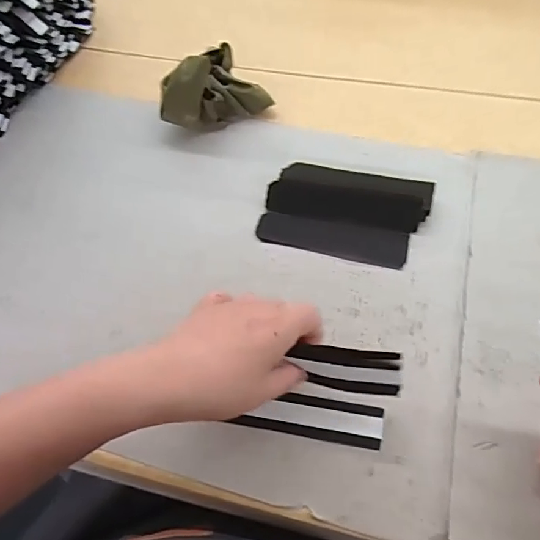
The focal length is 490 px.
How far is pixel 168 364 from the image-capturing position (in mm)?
298

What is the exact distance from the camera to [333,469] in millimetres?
360

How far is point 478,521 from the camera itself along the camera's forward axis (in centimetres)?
33.3

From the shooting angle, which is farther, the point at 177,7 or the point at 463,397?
the point at 177,7

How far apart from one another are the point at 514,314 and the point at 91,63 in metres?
0.55

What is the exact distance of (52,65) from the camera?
0.59 metres

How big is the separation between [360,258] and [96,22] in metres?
0.49

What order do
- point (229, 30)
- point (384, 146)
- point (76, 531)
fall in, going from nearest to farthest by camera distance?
1. point (76, 531)
2. point (384, 146)
3. point (229, 30)

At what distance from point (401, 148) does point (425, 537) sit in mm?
351

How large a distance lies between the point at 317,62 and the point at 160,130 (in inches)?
8.28

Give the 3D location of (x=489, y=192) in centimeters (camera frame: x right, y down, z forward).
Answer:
(21.1, -7.4, 47.1)

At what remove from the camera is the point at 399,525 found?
0.34 meters

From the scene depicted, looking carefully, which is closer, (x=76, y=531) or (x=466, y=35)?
(x=76, y=531)

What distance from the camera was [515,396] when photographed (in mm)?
376

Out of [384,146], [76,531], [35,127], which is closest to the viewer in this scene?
[76,531]

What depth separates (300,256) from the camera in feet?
1.50

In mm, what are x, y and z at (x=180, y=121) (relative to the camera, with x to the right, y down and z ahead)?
(-94, -156, 515)

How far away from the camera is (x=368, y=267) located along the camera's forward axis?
0.45 m

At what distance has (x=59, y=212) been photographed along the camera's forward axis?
504mm

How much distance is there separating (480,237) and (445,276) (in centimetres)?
5.5

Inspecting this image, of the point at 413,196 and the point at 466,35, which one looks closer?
the point at 413,196

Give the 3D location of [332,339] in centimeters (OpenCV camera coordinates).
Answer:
(5.3, 5.8, 41.3)

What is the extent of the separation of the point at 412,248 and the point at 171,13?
0.46m
